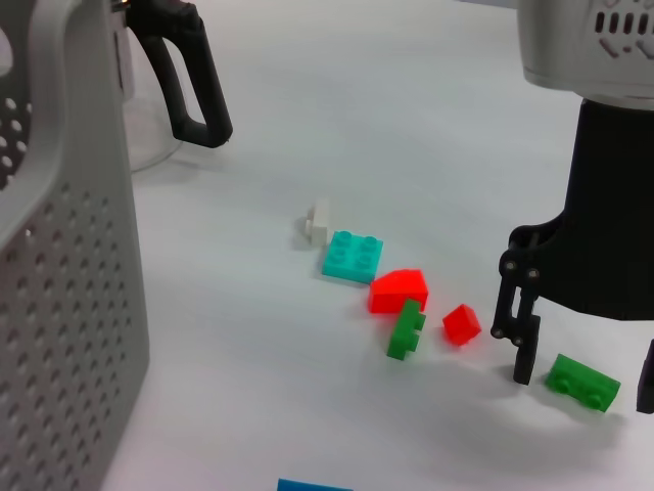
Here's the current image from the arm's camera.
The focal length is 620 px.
After rotating the image a quarter turn to the left, would the black handle sit above or below the red block at 403,285? Below
When shrinking the frame from the left edge only, which survives the crop longest, the red block at 403,285 or the black handle? The red block
To switch this shot from landscape to portrait, suppose you rotate it a quarter turn to the left, counterclockwise. Would the green block at 570,378 then sit above or below the teal block at 353,256? Above
If someone who confuses left with right were asked to point at the object on the right here, which would they point at, the teal block at 353,256 or the green block at 570,378? The teal block
Suppose the image is mirrored top-to-bottom; is the black handle then positioned lower in it than the green block at 570,378? Yes
